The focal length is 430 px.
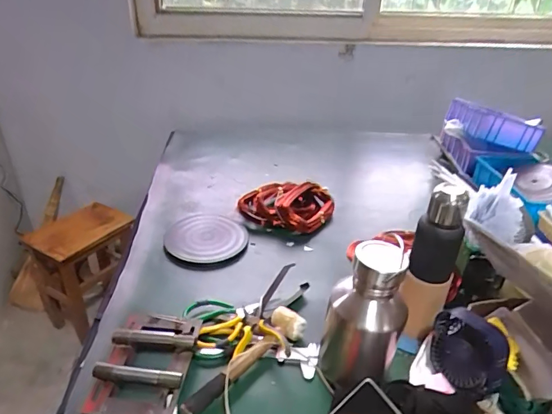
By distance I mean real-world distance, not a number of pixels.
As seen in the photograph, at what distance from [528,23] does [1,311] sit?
2.71 metres

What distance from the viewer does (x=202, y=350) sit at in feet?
2.49

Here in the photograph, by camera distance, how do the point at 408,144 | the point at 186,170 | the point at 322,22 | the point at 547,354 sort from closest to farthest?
the point at 547,354 → the point at 186,170 → the point at 408,144 → the point at 322,22

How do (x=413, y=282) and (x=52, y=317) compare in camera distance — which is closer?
(x=413, y=282)

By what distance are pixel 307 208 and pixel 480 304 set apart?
505 mm

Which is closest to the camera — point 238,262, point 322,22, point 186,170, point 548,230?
point 238,262

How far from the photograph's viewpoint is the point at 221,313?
0.83 meters

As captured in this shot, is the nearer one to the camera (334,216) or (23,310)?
(334,216)

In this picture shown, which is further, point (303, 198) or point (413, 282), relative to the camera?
point (303, 198)

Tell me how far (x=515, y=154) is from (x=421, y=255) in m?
0.89

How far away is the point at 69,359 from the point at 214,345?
1213 millimetres

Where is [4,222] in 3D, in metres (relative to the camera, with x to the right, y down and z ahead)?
(-1.265, 0.073, 2.005)

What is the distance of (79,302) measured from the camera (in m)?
1.67

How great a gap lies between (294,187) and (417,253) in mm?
495

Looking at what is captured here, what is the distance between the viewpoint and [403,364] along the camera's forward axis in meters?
0.78

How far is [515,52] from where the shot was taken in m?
2.07

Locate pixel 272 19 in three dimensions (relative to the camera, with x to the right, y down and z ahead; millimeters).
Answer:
(-13, -818, 1882)

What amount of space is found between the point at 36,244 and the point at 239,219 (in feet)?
2.97

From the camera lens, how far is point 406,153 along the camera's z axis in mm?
1550

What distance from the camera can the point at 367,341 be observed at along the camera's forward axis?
2.120ft

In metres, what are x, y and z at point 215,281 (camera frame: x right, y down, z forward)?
(-0.135, 0.166, 0.957)

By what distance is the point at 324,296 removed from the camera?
3.009ft

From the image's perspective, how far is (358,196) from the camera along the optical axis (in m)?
1.28
